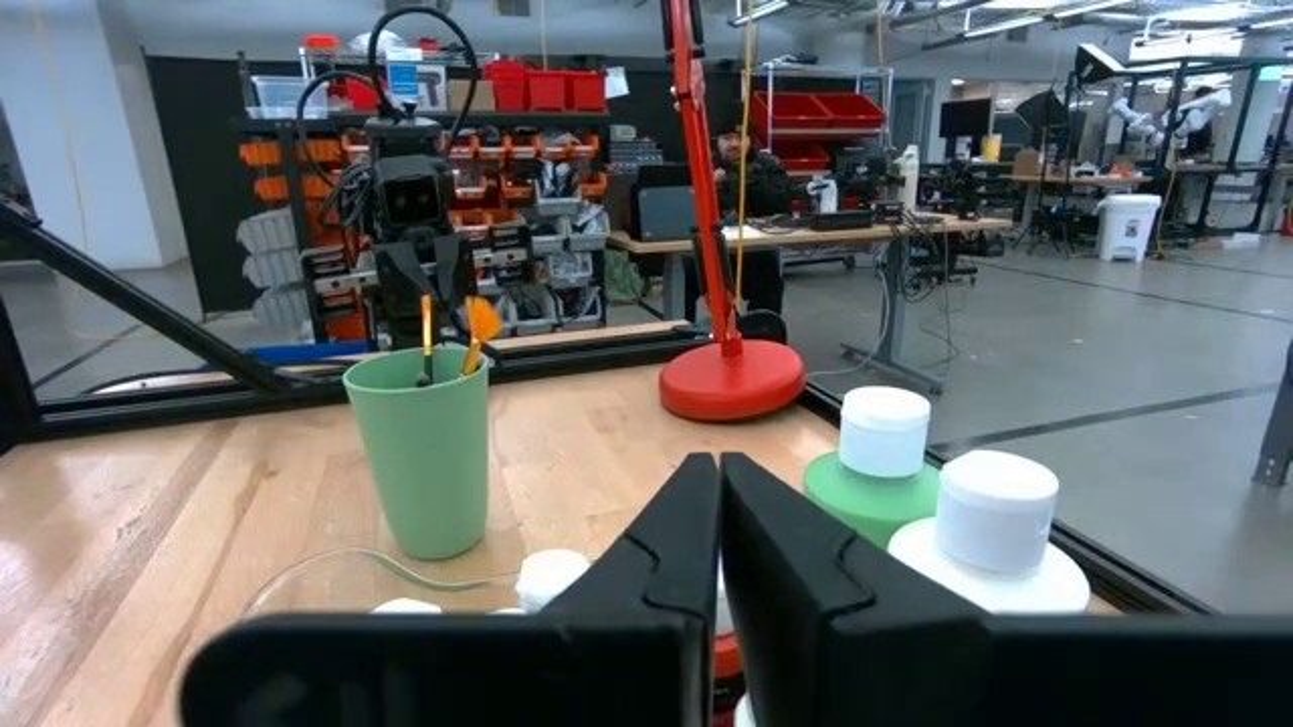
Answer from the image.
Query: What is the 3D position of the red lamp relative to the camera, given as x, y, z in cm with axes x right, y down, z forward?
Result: (8.2, 1.1, 62.8)
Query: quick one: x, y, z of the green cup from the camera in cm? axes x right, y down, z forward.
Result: (-13.0, 3.3, 38.2)
